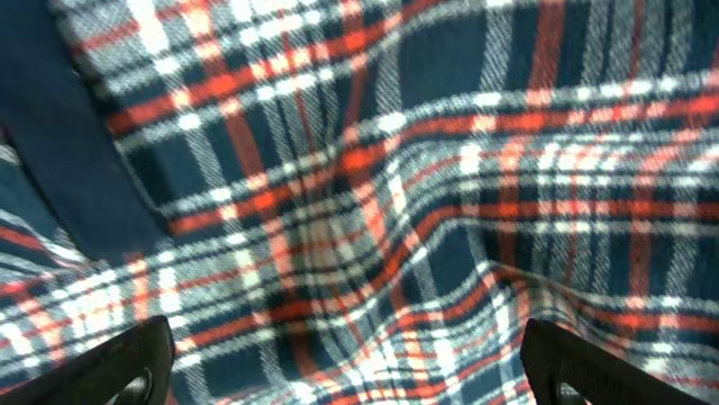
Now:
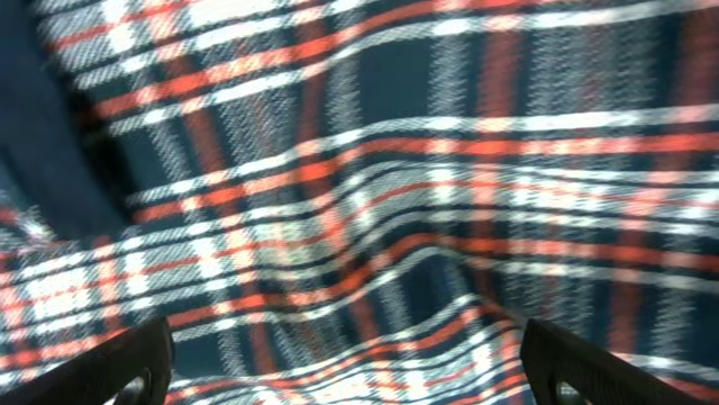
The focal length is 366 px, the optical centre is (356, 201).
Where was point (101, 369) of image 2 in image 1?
on the gripper
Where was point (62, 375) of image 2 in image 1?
on the gripper
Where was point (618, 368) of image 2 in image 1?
on the gripper
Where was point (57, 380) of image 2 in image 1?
on the gripper
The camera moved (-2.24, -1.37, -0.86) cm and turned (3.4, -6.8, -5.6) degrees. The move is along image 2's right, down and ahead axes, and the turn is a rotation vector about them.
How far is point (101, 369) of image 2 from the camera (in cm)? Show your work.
In image 1: it moves with the camera, so can't triangulate
Estimated depth ≈ 6.7 cm
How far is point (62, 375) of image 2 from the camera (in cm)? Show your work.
In image 1: it moves with the camera, so can't triangulate
Estimated depth ≈ 6.2 cm
